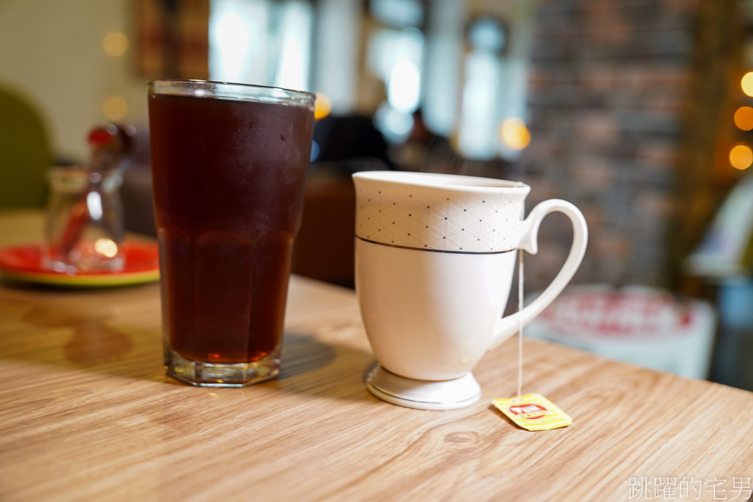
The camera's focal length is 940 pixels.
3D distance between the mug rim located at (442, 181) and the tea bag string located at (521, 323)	9 cm
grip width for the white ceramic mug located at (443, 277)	11 cm
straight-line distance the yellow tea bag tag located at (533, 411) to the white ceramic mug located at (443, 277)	8 cm
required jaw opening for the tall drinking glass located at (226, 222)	7 cm
